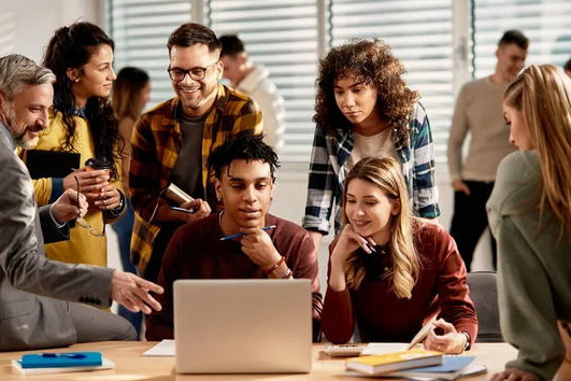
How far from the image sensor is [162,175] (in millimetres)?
3355

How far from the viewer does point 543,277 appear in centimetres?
206

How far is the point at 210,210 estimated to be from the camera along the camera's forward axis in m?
3.16

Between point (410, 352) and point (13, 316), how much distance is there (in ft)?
3.61

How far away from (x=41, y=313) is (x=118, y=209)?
90 centimetres

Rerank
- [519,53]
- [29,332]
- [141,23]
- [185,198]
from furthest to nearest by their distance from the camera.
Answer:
1. [141,23]
2. [519,53]
3. [185,198]
4. [29,332]

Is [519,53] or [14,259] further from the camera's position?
[519,53]

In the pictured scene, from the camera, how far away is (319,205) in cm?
326

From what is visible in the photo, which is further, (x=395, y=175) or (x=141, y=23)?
(x=141, y=23)

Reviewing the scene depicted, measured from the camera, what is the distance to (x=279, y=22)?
652 cm

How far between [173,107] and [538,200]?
1691mm

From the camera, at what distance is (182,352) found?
2.17 metres

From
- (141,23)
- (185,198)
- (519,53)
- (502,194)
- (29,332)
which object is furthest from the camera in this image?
(141,23)

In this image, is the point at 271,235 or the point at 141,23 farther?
the point at 141,23

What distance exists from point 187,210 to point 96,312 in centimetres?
51

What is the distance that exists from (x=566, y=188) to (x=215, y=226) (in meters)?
1.20

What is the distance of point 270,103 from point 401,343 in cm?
356

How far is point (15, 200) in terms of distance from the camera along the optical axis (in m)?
2.42

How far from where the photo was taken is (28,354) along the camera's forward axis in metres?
2.36

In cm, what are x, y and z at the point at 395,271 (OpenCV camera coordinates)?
(33, 24, 267)

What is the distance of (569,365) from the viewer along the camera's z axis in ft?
7.39

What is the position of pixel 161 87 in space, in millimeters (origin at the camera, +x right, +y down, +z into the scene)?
(-951, -790, 6896)

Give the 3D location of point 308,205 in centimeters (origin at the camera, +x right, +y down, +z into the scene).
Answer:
(8, 5, 327)
